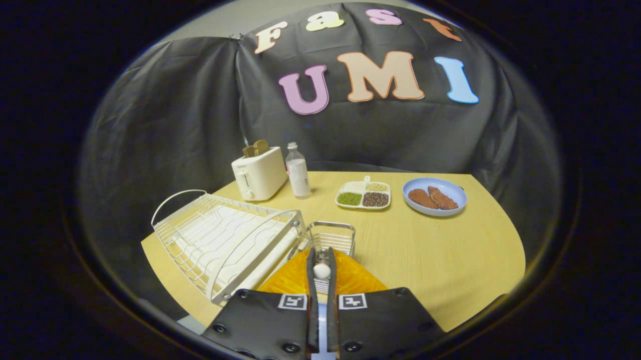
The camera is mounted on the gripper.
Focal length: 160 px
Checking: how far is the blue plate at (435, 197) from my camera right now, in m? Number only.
0.381
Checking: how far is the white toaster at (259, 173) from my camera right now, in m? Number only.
0.514
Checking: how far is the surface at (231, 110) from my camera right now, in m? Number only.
0.826
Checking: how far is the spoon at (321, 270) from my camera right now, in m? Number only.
0.102
